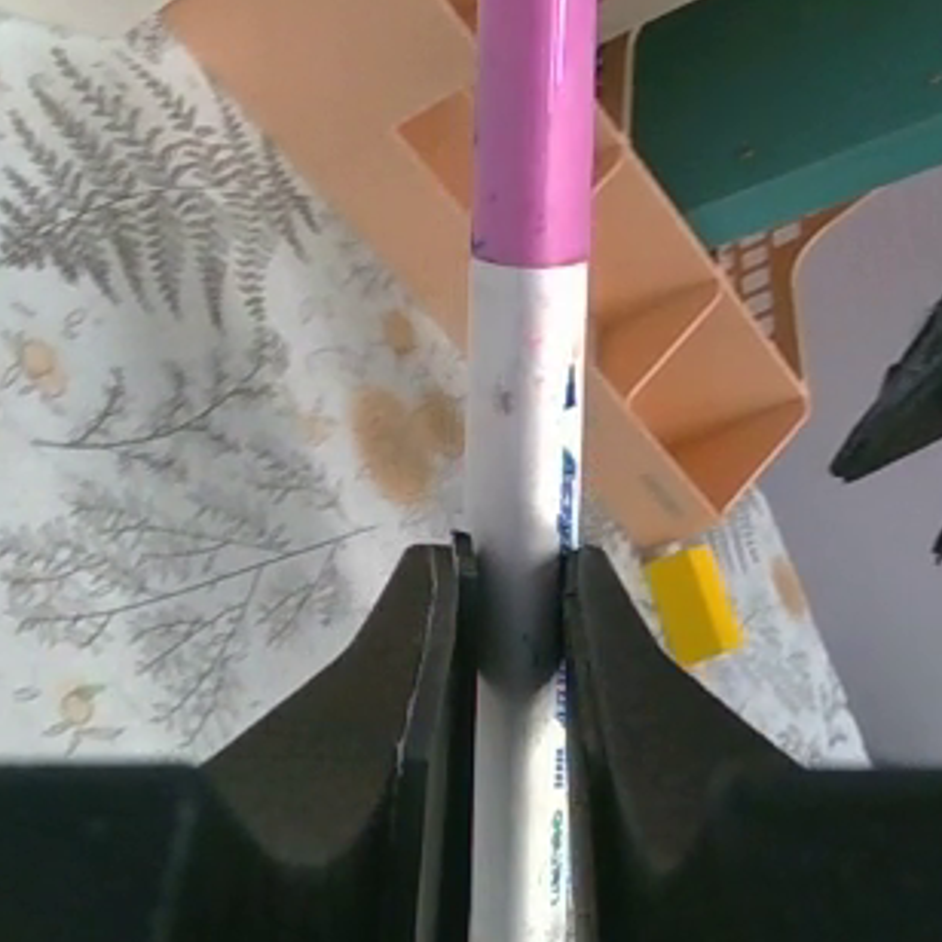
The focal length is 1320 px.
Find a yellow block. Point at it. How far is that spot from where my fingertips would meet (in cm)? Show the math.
Where the fingertips would meet: at (516, 559), depth ≈ 14.9 cm
Yellow block: at (695, 610), depth ≈ 60.3 cm
Ahead = object depth - fingertip depth = 60.3 - 14.9 = 45.4 cm
Right of the fingertips ≈ 7.5 cm
Down from the fingertips ≈ 8.1 cm
Total distance = sqrt(ahead^2 + right^2 + down^2) = sqrt(45.4^2 + 7.5^2 + 8.1^2) = 46.7 cm
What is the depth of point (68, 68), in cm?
40.6
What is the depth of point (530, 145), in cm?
12.7
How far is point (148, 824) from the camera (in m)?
0.03
